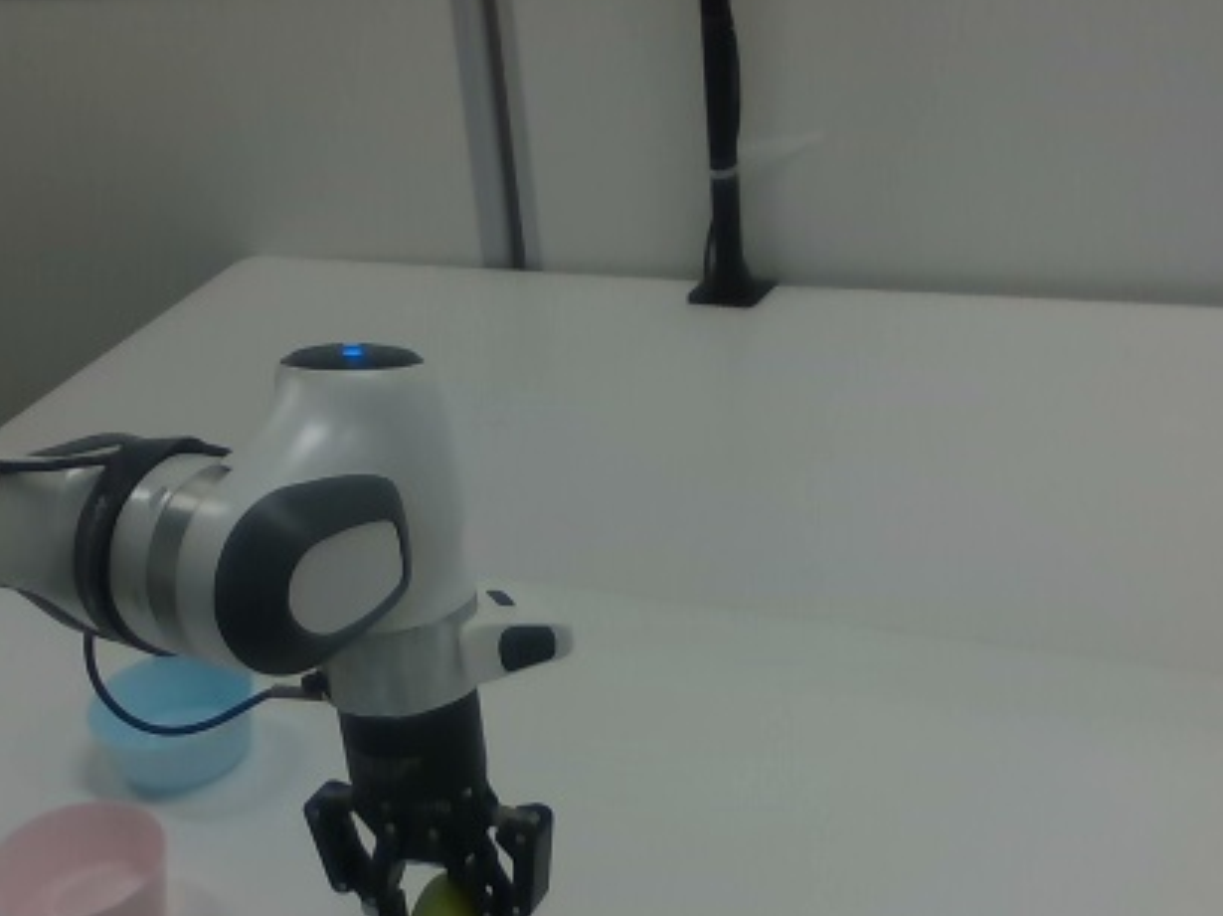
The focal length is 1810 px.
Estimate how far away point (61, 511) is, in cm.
84.5
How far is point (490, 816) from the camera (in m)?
0.95
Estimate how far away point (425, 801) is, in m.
0.93
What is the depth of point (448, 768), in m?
0.93
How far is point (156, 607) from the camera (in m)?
0.82
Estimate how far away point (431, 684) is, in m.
0.90
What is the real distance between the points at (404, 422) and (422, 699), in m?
0.14
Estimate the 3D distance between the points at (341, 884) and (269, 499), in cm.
28.9
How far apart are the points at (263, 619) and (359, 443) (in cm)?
9.8
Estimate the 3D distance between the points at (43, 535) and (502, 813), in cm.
27.9
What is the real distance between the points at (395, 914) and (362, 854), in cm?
3.8
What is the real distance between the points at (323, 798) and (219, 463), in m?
0.24
